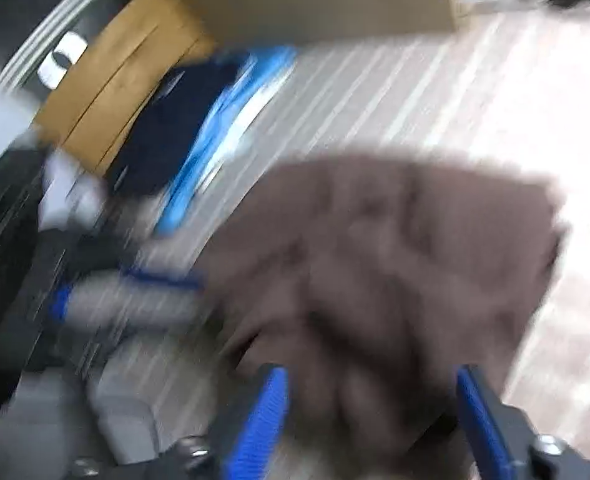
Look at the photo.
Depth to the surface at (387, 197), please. The depth is 28.2 cm.
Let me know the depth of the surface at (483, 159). It's roughly 30.4 cm from the lens.
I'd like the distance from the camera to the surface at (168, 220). Looks like 52.2 cm.
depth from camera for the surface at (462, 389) 9.2 cm.
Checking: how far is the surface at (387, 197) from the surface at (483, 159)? approx 10.5 cm
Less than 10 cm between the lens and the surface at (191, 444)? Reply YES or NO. YES.
